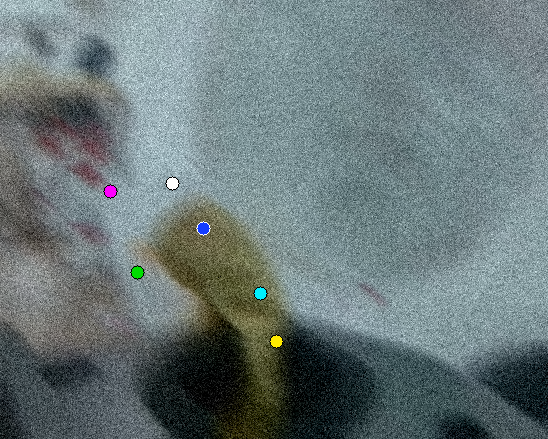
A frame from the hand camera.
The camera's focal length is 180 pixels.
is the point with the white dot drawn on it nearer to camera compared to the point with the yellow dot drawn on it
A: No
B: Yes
A
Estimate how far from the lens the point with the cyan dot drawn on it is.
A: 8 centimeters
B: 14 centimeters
A
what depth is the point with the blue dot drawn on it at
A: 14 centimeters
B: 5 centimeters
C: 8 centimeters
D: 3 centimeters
C
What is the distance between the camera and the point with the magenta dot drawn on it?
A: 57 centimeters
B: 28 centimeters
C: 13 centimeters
C
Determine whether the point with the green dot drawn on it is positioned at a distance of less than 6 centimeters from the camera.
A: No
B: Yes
A
